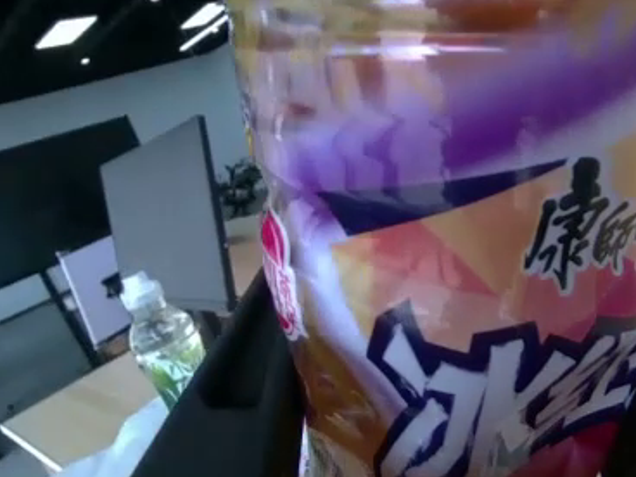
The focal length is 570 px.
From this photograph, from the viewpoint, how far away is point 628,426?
77 mm

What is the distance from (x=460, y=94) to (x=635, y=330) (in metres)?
0.040

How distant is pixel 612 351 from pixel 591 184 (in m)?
0.025

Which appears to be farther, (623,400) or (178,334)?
(178,334)

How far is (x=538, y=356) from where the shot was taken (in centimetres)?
6.7

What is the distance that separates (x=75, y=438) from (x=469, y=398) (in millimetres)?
980

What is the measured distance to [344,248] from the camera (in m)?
0.068

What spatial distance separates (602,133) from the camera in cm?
5.7

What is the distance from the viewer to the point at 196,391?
0.281 ft

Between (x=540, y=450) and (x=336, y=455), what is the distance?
0.101 ft

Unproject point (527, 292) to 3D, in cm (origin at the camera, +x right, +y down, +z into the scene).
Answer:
(2.5, 0.6, 6.4)

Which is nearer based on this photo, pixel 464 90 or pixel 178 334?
pixel 464 90

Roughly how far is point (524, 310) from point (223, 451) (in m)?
0.043

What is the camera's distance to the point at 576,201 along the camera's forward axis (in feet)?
0.196

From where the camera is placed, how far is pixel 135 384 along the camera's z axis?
106.6cm

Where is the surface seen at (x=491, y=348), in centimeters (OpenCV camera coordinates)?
(2.1, 1.3, 6.7)

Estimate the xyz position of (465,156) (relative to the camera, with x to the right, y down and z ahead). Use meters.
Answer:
(0.015, -0.009, 0.058)

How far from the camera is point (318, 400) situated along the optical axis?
0.277 ft

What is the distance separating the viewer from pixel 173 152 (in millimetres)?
961

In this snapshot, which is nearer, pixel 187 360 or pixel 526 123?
pixel 526 123

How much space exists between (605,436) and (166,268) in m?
1.048
